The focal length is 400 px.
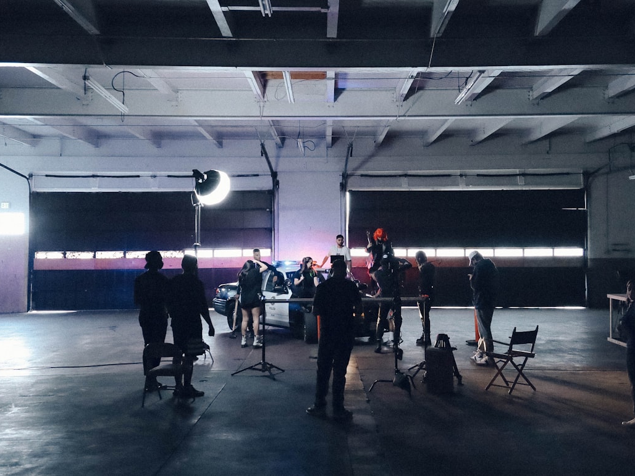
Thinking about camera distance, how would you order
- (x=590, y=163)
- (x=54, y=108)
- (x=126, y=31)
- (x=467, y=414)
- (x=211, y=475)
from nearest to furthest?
1. (x=211, y=475)
2. (x=467, y=414)
3. (x=126, y=31)
4. (x=54, y=108)
5. (x=590, y=163)

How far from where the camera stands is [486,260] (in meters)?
6.23

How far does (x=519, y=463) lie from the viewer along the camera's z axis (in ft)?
10.6

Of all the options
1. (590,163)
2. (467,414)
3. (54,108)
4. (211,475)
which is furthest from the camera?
(590,163)

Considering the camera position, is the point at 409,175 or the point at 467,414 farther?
the point at 409,175

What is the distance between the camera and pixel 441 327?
9453 millimetres

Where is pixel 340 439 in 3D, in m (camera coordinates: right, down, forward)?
(0.20, 1.83, 3.64)

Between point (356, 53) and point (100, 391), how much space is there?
5.58 m

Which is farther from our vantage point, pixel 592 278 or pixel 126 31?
pixel 592 278

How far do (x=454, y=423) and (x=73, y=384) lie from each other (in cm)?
480

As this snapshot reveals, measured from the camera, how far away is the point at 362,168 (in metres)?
12.7

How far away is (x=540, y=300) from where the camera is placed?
12.7m

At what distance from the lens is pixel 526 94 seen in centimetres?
820

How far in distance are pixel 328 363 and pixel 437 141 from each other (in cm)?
1011

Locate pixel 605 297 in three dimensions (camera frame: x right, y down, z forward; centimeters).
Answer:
(901, 188, 1260)

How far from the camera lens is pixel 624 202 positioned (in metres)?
12.4

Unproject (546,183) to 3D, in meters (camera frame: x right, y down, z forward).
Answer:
(7.19, -1.72, 12.60)

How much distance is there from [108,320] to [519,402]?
1004cm

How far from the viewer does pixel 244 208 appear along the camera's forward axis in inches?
500

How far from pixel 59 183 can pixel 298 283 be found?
938cm

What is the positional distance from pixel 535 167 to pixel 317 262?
7.41m

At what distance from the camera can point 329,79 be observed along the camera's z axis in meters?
7.09

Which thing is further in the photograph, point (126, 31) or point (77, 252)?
point (77, 252)
